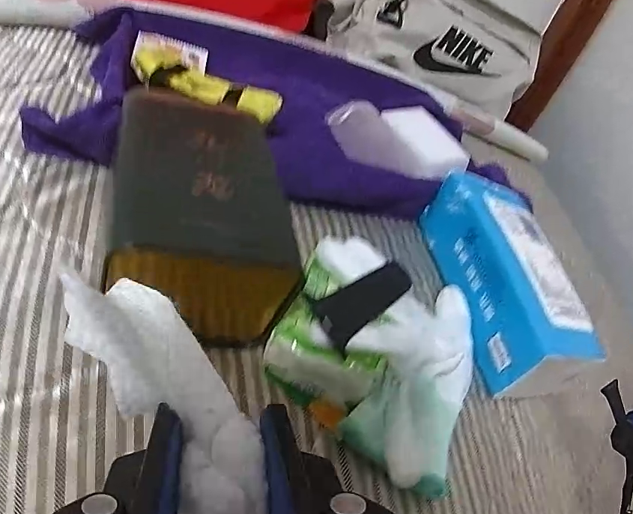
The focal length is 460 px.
[request] 10 cm: is the dark thick book near (201,207) farther than that from the camera?
[reply] Yes.
[request] Find the distance between the blue box near (505,274) and the camera.
[reply] 27.7 cm.
[request] What distance separates the green tissue pack near (315,343) from the camera?
[reply] I'd say 20.5 cm.
[request] In this image, is the white sponge block near (422,140) over 50 cm away from the camera?
[reply] No.
[request] For this photo, is pixel (469,262) or the purple towel near (303,132) closer to the camera?
[reply] Pretty sure it's pixel (469,262).
[request] Please tell me the depth of pixel (9,202) as seen from the camera.
[reply] I'd estimate 21.1 cm.
